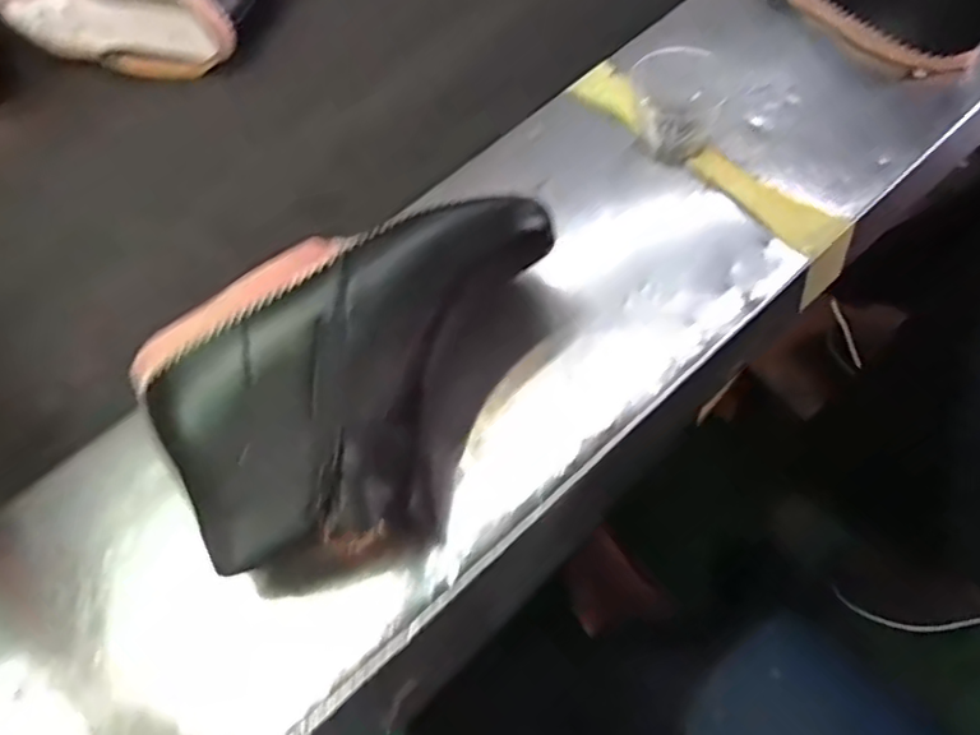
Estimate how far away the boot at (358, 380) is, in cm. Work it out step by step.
Edge pixels: (145, 412), (555, 233)
True size: about 24.6 cm
Size in the image = sqrt((555 - 145)^2 + (412 - 233)^2) = 447 px
Focal length: about 750 px
Depth = focal length * true size / size in the image = 750 * 24.6 / 447 = 41.3 cm
